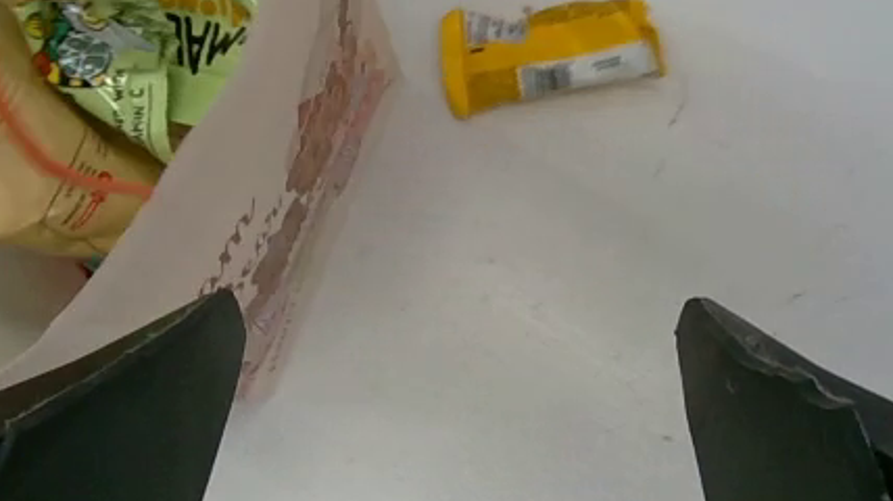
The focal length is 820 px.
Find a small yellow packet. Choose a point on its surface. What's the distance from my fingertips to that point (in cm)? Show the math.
Where the fingertips would meet: at (458, 314), depth: about 14.9 cm
Small yellow packet: at (578, 44), depth: about 46.8 cm
Forward = object depth - fingertip depth = 46.8 - 14.9 = 31.9 cm
Right of the fingertips: about 5.5 cm
Down from the fingertips: about -11.9 cm
Total distance = sqrt(forward^2 + right^2 + down^2) = sqrt(31.9^2 + 5.5^2 + (-11.9)^2) = 34.5 cm
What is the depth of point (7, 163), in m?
0.25
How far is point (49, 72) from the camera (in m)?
0.27
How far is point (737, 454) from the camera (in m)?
0.12
